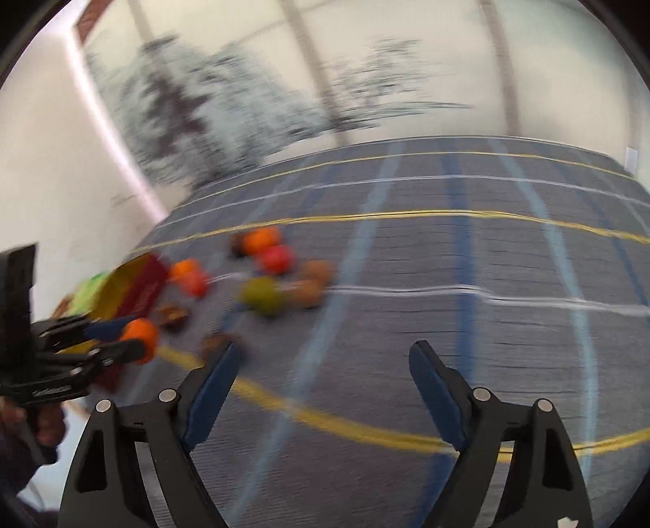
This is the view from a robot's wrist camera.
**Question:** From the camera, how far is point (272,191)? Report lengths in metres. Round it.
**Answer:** 0.49 m

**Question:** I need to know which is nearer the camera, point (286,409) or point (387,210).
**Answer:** point (286,409)

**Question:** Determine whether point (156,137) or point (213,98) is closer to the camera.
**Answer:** point (213,98)

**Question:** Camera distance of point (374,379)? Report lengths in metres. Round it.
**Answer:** 0.15 m

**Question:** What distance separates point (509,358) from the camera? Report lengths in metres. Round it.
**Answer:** 0.12 m

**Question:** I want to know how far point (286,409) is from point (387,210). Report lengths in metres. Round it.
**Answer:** 0.24 m

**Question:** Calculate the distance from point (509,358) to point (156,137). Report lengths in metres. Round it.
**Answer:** 1.21 m

